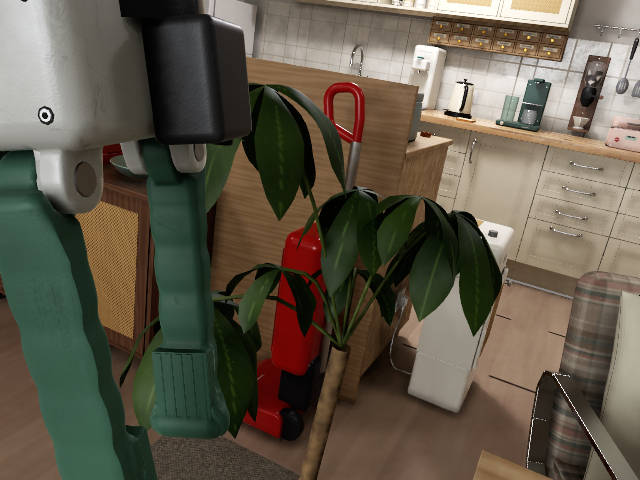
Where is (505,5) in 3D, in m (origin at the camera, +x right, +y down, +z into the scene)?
(1.123, -1.420, 3.242)

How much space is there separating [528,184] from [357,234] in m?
2.92

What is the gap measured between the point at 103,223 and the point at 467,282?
1.55 m

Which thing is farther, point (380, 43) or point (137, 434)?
point (380, 43)

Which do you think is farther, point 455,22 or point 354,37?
point 354,37

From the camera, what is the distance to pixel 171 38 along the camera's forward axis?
0.15 meters

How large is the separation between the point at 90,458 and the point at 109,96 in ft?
0.35

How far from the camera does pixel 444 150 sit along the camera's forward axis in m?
2.15

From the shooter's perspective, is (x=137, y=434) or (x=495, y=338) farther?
(x=495, y=338)

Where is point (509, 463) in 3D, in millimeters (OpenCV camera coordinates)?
(219, 258, 618)

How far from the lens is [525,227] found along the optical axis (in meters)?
3.22

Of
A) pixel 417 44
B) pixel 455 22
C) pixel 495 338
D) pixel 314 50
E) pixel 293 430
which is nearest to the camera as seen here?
pixel 293 430

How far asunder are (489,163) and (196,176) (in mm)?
3227

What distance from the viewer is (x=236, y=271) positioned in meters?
2.01

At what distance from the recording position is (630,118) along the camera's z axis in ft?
10.08

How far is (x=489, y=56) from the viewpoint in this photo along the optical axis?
3625 mm

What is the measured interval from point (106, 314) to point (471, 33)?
2879 millimetres

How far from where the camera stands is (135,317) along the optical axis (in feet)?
6.03

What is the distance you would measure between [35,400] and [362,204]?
1588 mm

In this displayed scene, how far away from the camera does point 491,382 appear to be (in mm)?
2199

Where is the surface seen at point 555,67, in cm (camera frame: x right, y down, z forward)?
(152.4, -111.6, 346.5)

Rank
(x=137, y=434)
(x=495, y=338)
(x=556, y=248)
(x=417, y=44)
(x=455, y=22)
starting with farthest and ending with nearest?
(x=417, y=44) > (x=455, y=22) > (x=556, y=248) > (x=495, y=338) > (x=137, y=434)

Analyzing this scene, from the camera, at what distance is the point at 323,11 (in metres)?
4.07
